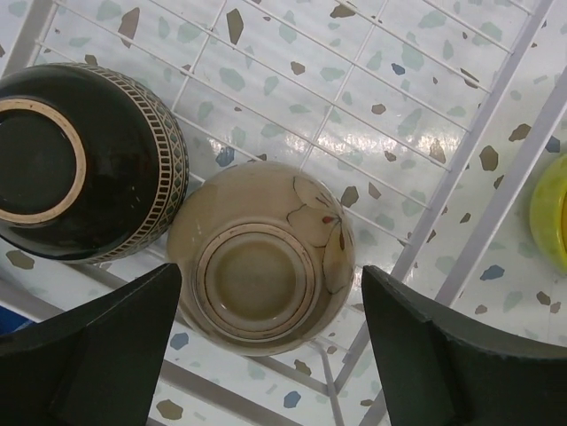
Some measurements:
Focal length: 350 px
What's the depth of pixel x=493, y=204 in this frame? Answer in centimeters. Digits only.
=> 16.1
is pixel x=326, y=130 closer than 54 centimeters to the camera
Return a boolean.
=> True
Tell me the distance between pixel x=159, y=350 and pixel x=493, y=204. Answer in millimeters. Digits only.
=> 157
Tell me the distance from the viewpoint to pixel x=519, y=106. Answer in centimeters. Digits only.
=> 25.5
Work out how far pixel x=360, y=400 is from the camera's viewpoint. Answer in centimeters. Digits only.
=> 27.4
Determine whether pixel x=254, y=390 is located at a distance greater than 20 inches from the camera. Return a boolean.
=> False
